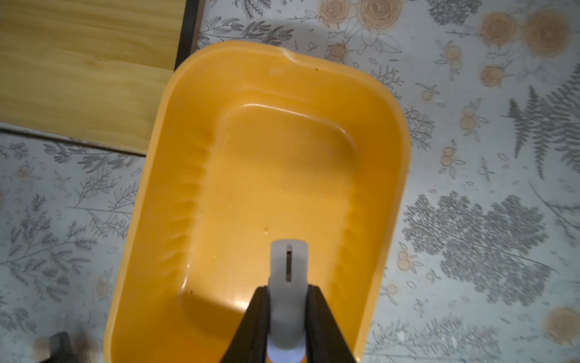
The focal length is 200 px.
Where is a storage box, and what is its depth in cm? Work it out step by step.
Pixel: (385, 119)
Edges: (138, 191), (388, 251)
Apparent size = sqrt((388 - 138)^2 + (251 - 191)^2) = 257 px
Real size ≈ 16.6 cm
Distance = focal length * real size / apparent size = 200 * 16.6 / 257 = 12.9 cm
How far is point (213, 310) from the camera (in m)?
0.195
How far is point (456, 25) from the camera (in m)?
0.184
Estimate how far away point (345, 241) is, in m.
0.185
